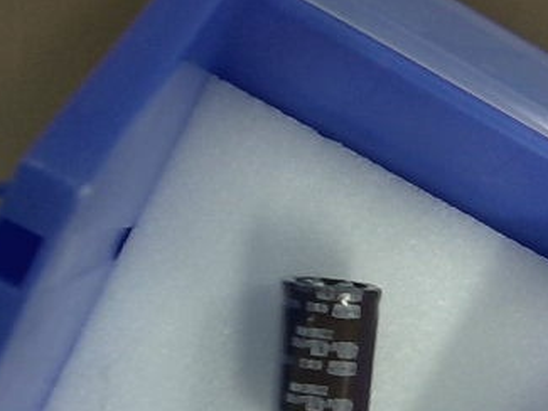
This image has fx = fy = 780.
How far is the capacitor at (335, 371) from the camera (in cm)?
25.1
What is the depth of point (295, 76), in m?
0.23
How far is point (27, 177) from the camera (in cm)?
14.4
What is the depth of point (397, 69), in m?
0.20
